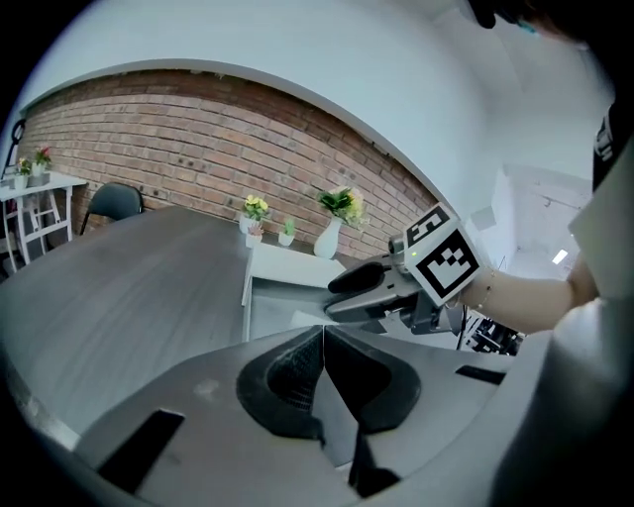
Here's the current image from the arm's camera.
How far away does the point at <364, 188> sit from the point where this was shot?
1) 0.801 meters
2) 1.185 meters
1) 0.801 meters
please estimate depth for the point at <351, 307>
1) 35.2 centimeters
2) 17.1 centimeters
2) 17.1 centimeters
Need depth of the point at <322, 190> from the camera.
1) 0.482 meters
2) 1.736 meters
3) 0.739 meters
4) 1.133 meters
3) 0.739 meters
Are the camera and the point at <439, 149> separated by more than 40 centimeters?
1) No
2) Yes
2) Yes
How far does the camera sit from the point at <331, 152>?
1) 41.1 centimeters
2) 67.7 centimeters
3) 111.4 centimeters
2) 67.7 centimeters
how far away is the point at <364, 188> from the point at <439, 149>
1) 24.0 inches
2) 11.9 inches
1) 24.0 inches
